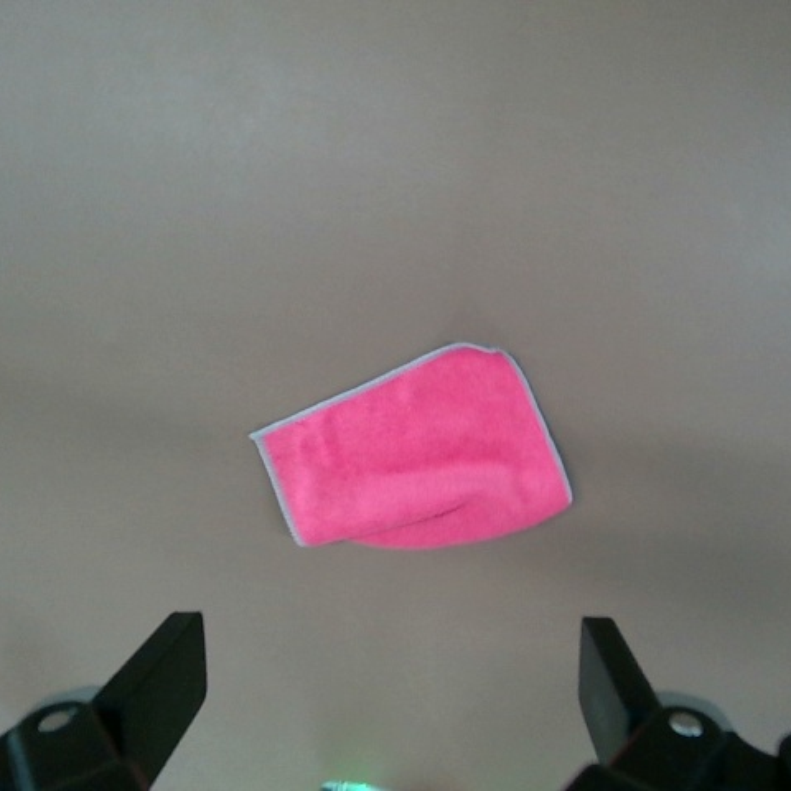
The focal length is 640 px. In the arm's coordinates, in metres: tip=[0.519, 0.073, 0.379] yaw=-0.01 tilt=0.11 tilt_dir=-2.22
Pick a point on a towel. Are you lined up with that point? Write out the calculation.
Towel: at (434, 454)
Going straight down, the gripper lands at: (451, 379)
Error right in the image ≈ -0.015 m
Error up in the image ≈ -0.065 m
Image right, in the arm's axes = (cos(yaw), sin(yaw)) = (cos(-0.01), sin(-0.01)) = (1.000, -0.010)
Image up, in the arm's axes = (-sin(yaw), cos(yaw)) = (0.010, 1.000)
Move = error right * image right + error up * image up = -0.015 * (1.000, -0.010) + (-0.065) * (0.010, 1.000) = (-0.016, -0.065) m
Target = tip + move = (0.519, 0.073) + (-0.016, -0.065) = (0.503, 0.008) m
Distance to move = sqrt((-0.016)^2 + (-0.065)^2) = 0.067 m
Lined up (within 0.02 m)? 0.067 >= 0.02, so no
